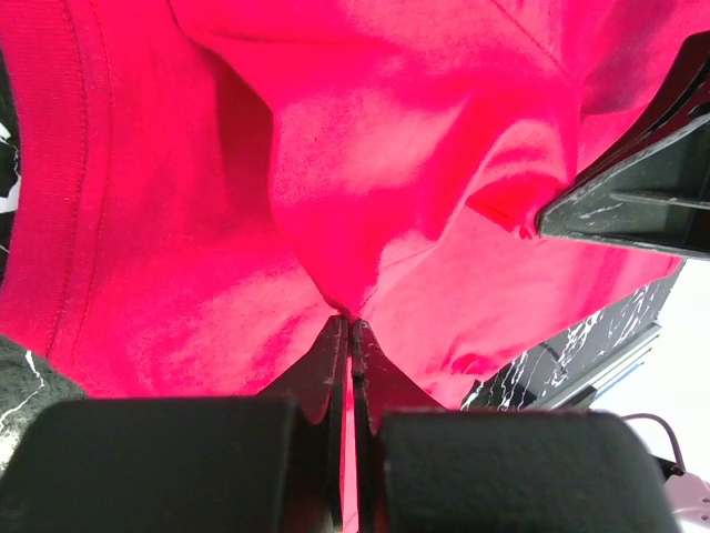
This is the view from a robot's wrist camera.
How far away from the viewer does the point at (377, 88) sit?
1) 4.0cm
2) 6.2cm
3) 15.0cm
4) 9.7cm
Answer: 3
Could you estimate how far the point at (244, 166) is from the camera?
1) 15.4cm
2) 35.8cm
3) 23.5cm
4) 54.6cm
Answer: 1
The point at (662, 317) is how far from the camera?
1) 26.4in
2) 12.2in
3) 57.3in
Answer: 1
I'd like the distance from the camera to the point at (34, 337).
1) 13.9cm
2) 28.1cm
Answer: 1
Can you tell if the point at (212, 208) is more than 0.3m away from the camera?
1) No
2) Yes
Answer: 1
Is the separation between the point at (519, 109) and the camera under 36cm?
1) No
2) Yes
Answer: 2
